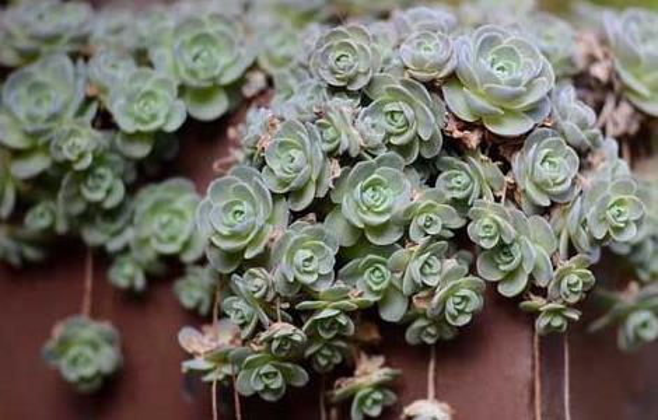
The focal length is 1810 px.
<question>What's the grasp width for the succulent rosette @ [500, 81]? No need to be exact.</question>
<answer>2 inches</answer>
<question>Checking: how far is the succulent rosette @ [500, 81] from my camera right now? No need to be exact.</question>
<answer>29 inches</answer>
